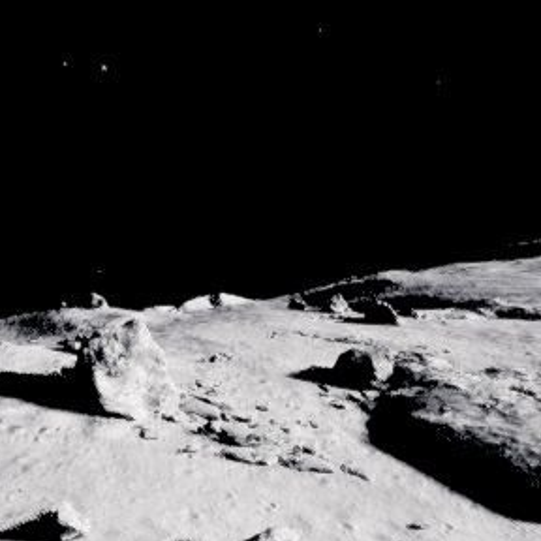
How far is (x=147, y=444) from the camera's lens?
56.8 feet

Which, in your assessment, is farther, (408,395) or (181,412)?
(408,395)

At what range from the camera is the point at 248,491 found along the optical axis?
48.8 feet

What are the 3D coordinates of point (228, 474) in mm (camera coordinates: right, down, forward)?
(-1162, 5651, 15850)

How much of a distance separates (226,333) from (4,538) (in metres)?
35.5

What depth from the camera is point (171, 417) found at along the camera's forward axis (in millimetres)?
19580

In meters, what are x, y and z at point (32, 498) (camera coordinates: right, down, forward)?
(-5.27, 5.13, 13.00)

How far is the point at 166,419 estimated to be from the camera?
19780 millimetres

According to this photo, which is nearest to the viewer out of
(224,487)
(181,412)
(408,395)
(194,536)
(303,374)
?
(194,536)

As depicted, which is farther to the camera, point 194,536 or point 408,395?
point 408,395

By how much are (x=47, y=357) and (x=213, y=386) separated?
6681mm

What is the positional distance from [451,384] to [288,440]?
33.9 feet

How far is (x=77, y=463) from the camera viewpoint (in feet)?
50.3

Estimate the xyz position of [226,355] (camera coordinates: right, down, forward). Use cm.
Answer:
(-236, 492, 3299)

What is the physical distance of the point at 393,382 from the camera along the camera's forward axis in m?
30.1

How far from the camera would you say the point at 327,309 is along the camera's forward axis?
77.7 m

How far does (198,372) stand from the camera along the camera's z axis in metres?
27.4

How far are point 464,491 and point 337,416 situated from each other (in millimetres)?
7847

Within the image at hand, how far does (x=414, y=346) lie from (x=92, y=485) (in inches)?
1437

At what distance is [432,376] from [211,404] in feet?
41.7

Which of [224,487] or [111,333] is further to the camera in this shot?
[111,333]

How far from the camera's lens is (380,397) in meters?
27.2

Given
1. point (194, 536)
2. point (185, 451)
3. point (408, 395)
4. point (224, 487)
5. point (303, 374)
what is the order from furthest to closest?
1. point (303, 374)
2. point (408, 395)
3. point (185, 451)
4. point (224, 487)
5. point (194, 536)
